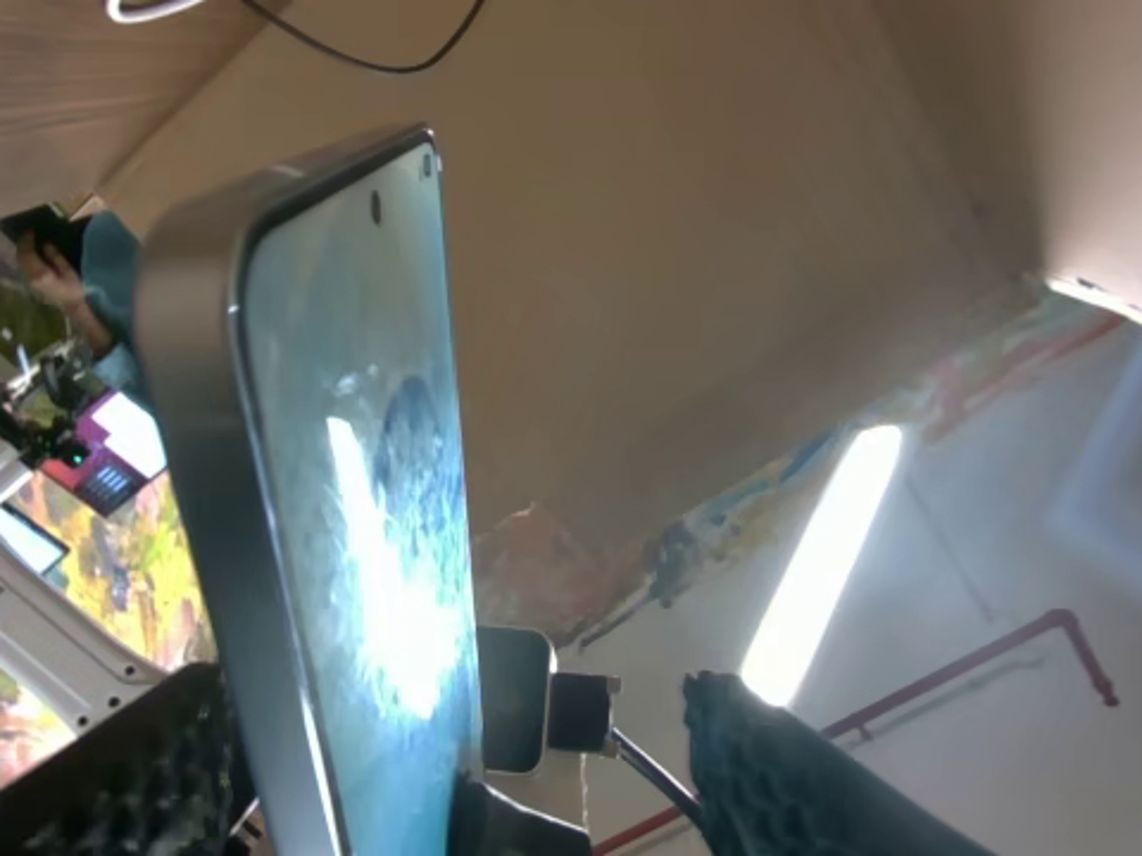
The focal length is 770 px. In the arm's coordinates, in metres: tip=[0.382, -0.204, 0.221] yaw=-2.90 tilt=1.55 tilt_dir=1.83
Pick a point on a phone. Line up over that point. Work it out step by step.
Phone: at (291, 296)
Going straight down, the gripper lands at: (414, 654)
Error right in the image: about 0.023 m, after correcting for the viewing angle (in raw pixels, the point is left of the landing spot)
Error up in the image: about 0.011 m
Image right, in the arm's axes = (cos(yaw), sin(yaw)) = (cos(-2.90), sin(-2.90)) = (-0.971, -0.239)
Image up, in the arm's axes = (-sin(yaw), cos(yaw)) = (0.239, -0.971)
Move = error right * image right + error up * image up = 0.023 * (-0.971, -0.239) + 0.011 * (0.239, -0.971) = (-0.020, -0.016) m
New position = tip + move = (0.382, -0.204) + (-0.020, -0.016) = (0.362, -0.220) m
Distance to move = sqrt((-0.020)^2 + (-0.016)^2) = 0.026 m
Already lined up (within 0.02 m)? 0.026 >= 0.02, so no
